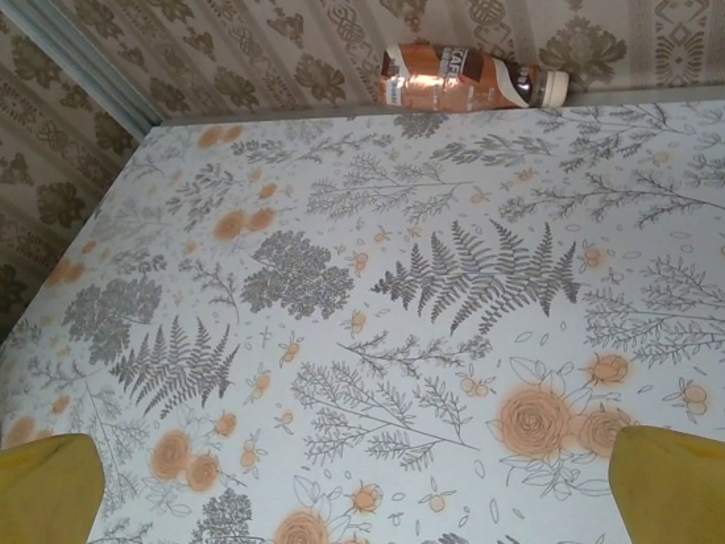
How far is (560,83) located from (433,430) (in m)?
0.309

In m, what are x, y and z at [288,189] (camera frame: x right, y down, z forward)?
(-0.079, -0.088, 0.541)

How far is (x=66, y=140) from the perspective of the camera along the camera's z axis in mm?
715

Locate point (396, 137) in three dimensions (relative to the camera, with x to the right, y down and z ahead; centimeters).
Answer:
(3.3, -13.4, 51.1)

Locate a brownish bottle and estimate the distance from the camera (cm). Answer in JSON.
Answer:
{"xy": [458, 78], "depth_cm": 44.6}

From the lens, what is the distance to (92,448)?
3.64 inches

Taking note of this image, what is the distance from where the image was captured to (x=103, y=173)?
76.7 cm

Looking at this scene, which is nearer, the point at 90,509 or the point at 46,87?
the point at 90,509

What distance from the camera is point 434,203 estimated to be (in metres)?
0.446

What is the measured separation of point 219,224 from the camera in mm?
560

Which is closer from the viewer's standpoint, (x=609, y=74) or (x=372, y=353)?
(x=372, y=353)

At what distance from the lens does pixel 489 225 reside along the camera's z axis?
0.410 meters

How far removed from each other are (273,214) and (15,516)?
1.546ft

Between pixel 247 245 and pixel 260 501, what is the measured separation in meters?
0.248

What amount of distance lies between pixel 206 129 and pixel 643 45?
51.5 centimetres

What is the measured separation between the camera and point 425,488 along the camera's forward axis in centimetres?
32.8

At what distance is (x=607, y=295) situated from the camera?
0.343m

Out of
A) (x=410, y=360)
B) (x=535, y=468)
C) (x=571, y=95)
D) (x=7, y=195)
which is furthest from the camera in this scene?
(x=7, y=195)
